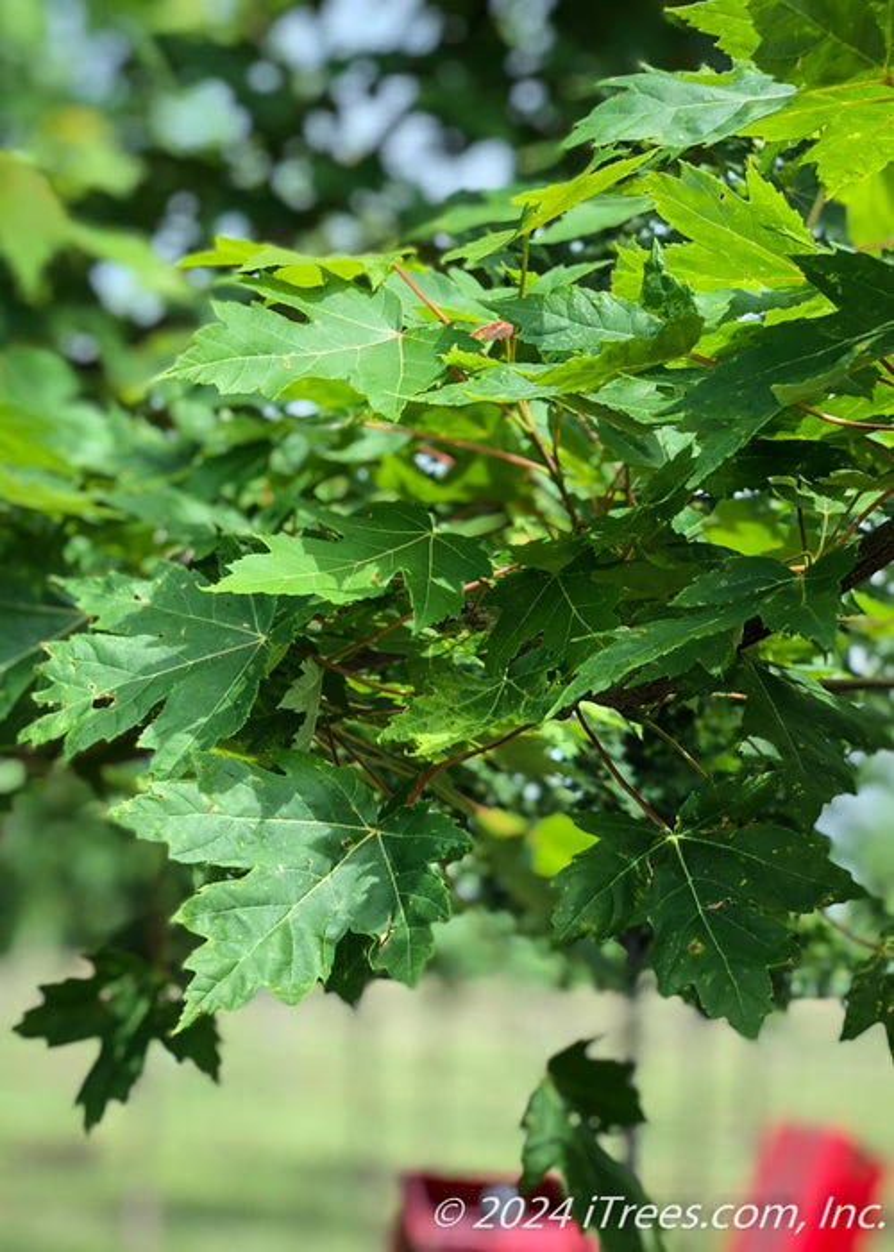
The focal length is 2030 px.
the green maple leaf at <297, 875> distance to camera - 0.65m
